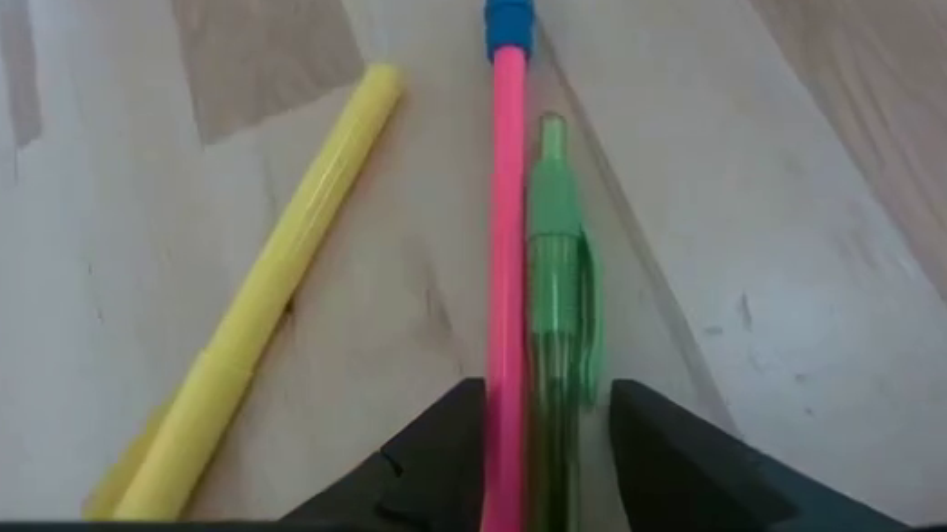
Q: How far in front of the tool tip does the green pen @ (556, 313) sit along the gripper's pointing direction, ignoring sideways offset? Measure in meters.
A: 0.008 meters
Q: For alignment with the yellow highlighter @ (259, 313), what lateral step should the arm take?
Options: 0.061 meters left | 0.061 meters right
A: 0.061 meters left
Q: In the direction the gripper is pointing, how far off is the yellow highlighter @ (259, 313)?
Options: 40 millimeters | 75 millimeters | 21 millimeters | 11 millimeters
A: 21 millimeters
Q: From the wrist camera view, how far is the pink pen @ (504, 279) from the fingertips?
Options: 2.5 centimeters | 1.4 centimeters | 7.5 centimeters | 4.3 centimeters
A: 2.5 centimeters
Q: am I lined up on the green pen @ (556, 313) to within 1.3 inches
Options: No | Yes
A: Yes
